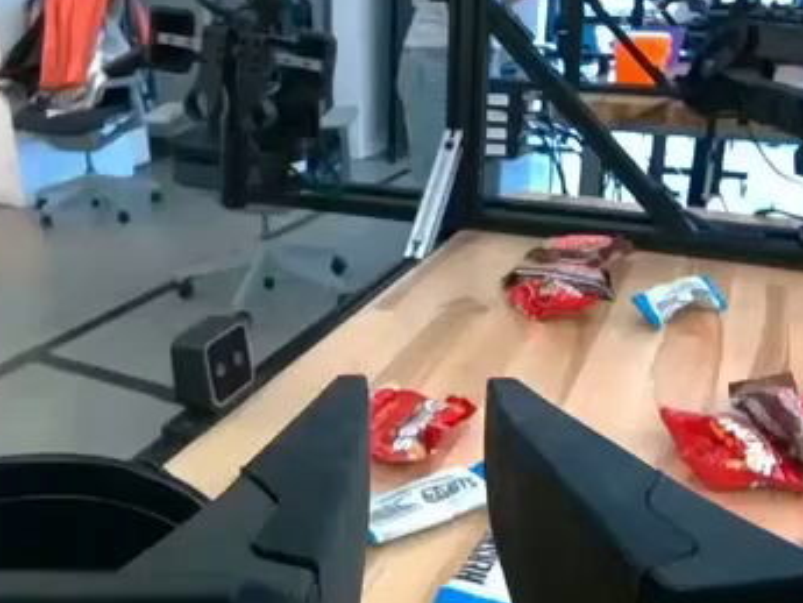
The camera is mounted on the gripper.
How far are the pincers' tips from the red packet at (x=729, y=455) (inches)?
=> 13.3 inches.
